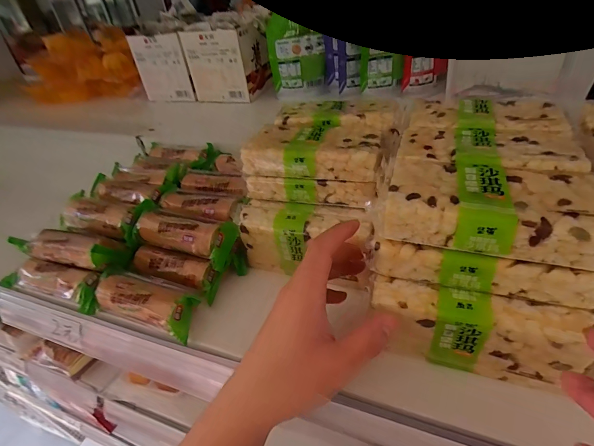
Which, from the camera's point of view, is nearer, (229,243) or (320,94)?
(229,243)

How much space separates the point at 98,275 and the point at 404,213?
33.3cm

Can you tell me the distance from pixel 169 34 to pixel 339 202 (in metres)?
0.587

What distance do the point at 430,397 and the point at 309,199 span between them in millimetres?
222

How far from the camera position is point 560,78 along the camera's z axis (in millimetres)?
516

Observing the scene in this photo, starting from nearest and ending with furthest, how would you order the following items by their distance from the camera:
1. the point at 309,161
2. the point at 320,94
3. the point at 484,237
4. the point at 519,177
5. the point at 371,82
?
the point at 484,237, the point at 519,177, the point at 309,161, the point at 371,82, the point at 320,94

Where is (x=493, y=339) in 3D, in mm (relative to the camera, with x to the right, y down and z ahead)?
(145, 86, 238)

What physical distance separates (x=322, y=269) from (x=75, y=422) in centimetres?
115.3

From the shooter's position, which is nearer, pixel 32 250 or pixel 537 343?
pixel 537 343

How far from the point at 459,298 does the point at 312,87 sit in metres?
0.563

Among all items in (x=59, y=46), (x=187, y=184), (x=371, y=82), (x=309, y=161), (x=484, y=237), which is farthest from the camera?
(x=59, y=46)

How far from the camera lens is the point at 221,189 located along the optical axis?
0.440m

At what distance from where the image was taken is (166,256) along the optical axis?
38.5cm

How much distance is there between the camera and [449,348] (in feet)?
0.855

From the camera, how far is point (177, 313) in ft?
1.049

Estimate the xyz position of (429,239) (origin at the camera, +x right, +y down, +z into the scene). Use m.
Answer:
(0.098, 0.012, 0.239)

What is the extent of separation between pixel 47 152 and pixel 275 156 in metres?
1.020

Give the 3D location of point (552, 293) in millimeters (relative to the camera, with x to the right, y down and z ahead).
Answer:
(175, 48, 222)

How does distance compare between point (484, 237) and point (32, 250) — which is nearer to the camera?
point (484, 237)

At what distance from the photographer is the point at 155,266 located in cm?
38.7

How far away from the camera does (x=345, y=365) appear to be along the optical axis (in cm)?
22.4

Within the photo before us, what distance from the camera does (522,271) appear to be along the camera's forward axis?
0.223 meters

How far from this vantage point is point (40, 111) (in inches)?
36.36
